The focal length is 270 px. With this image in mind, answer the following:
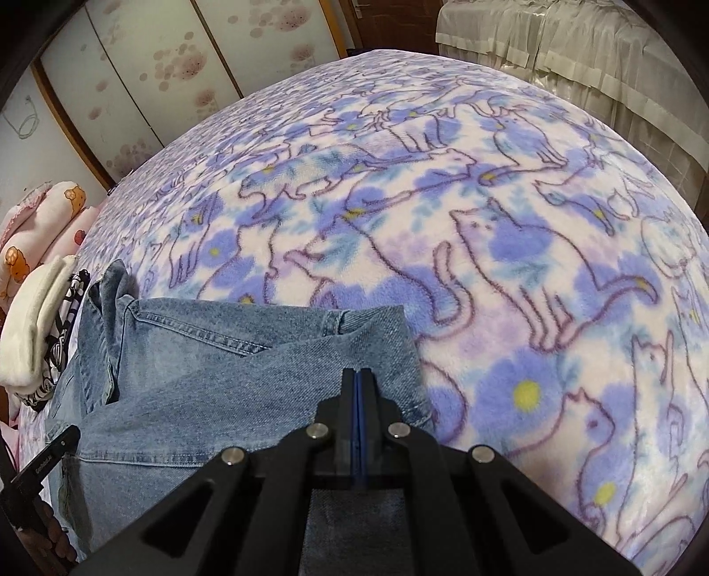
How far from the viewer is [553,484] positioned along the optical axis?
0.074 m

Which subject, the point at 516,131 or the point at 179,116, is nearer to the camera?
the point at 516,131

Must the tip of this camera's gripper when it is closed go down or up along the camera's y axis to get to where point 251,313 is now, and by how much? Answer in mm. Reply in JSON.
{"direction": "up", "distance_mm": 31}

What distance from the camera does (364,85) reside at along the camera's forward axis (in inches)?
15.38

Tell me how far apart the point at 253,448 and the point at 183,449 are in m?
0.060

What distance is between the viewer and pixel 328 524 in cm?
8.9

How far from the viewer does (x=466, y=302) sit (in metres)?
0.129

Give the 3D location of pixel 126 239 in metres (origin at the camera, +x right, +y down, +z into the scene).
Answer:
(-0.428, -0.123, 0.362)

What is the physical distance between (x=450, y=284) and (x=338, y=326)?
0.207 ft

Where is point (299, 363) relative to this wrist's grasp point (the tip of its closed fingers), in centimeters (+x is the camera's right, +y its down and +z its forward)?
(-3.0, -0.6, 0.8)

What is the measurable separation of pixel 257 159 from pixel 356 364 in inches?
12.13

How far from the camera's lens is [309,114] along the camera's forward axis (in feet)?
1.186

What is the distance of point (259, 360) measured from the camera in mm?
146

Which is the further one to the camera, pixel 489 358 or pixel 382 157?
pixel 382 157

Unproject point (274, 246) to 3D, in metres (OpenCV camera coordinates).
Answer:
(-0.064, -0.046, 0.202)

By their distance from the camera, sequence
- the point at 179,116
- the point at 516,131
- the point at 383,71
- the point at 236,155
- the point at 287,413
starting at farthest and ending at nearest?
1. the point at 179,116
2. the point at 383,71
3. the point at 236,155
4. the point at 516,131
5. the point at 287,413

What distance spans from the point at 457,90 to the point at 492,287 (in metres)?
0.344

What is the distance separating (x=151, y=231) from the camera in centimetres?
31.8

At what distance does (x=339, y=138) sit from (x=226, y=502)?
13.16 inches

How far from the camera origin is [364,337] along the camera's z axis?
0.132 meters

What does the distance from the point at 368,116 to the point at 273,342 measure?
0.312 metres

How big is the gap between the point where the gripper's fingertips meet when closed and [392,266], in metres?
0.067

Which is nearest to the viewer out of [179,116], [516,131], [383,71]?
[516,131]

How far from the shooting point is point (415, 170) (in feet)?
0.653

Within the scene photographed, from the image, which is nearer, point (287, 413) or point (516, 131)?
point (287, 413)

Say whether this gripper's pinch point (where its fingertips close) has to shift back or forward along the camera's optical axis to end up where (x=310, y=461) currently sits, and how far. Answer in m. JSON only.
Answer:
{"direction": "back", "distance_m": 0.062}

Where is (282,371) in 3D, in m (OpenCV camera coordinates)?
(-0.039, 0.036, 0.137)
